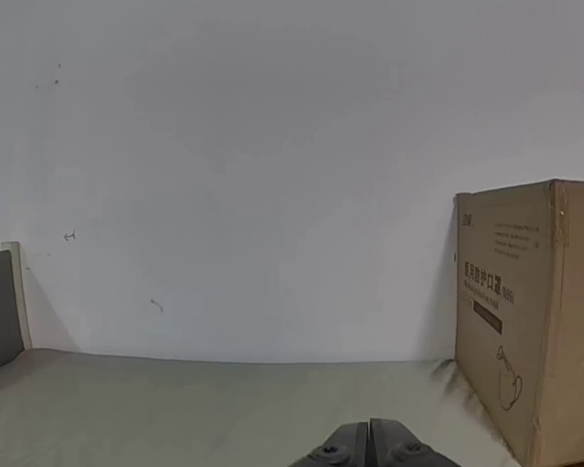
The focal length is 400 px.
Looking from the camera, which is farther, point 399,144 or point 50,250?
point 50,250

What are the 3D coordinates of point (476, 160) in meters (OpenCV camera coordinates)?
(0.527, -0.219, 1.077)

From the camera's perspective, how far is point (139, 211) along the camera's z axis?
1.247m

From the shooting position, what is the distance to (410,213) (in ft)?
3.669

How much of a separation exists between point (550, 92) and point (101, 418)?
1.515m

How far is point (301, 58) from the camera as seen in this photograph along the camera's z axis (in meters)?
1.141

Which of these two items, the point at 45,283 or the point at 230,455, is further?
the point at 45,283

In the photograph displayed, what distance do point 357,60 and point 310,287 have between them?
2.232 ft

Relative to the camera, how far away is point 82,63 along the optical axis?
4.140ft

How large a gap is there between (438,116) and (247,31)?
63.8 centimetres

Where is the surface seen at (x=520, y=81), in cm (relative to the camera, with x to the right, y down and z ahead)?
(67.3, -47.7, 103.6)

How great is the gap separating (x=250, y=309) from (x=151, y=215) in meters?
0.426

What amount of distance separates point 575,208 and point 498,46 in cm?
79.7

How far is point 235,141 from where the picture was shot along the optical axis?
3.888 ft

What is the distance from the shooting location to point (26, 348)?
130.7 centimetres

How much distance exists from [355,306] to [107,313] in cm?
83.0

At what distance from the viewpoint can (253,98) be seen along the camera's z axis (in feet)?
3.838

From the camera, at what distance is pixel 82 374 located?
1.086 meters

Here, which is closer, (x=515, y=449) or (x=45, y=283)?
(x=515, y=449)

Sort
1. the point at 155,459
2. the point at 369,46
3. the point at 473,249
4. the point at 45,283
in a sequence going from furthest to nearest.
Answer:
1. the point at 45,283
2. the point at 369,46
3. the point at 473,249
4. the point at 155,459

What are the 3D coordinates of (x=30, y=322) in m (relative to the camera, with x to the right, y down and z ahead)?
(-1.021, 0.320, 1.350)

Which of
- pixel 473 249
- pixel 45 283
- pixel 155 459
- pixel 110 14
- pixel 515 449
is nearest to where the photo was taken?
pixel 515 449

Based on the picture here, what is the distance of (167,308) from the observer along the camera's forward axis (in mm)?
1250
